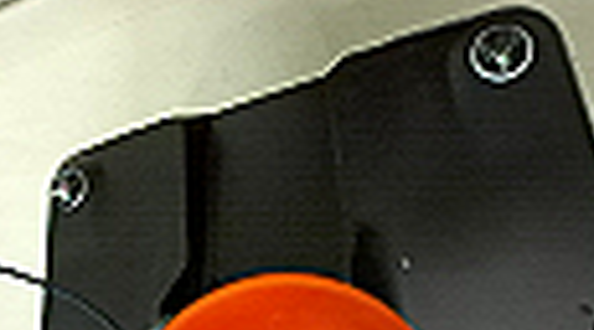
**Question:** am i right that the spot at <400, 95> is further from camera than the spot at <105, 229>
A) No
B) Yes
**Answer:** A)

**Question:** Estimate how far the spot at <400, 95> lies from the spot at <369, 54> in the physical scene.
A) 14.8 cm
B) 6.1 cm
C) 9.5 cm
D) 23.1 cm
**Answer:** B)

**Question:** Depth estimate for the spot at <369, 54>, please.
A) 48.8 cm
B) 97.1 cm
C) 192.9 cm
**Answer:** A)

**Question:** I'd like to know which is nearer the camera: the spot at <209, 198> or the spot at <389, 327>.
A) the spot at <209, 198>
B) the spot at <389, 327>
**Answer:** B)

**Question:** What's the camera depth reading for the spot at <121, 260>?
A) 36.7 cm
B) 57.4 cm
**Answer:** B)

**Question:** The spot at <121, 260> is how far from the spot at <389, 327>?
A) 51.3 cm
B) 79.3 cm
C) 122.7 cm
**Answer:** A)

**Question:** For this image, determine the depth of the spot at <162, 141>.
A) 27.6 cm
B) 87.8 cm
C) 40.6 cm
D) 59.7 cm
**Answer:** D)

